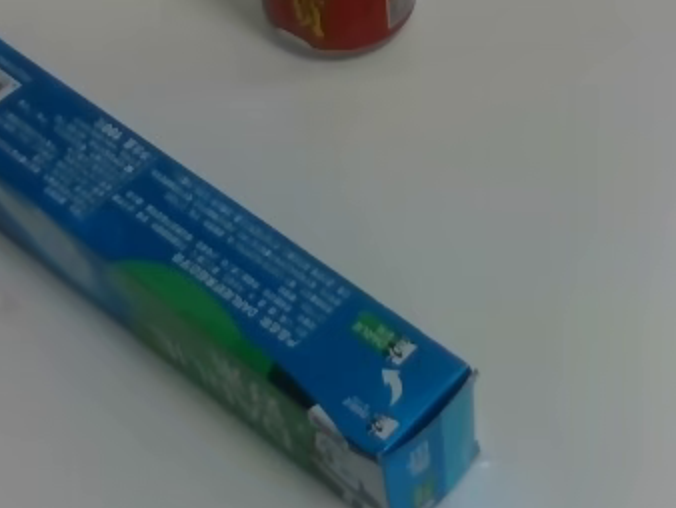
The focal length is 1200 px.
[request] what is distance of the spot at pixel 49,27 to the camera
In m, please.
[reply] Looks like 0.548 m.
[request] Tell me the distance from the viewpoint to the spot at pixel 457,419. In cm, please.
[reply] 36.4 cm or so.
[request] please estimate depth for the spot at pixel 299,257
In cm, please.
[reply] About 38.7 cm from the camera.
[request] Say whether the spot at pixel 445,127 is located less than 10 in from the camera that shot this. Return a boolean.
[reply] False
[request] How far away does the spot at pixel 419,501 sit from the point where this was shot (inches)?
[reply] I'd estimate 14.8 in.
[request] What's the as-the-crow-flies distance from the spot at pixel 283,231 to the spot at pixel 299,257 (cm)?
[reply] roughly 7.9 cm
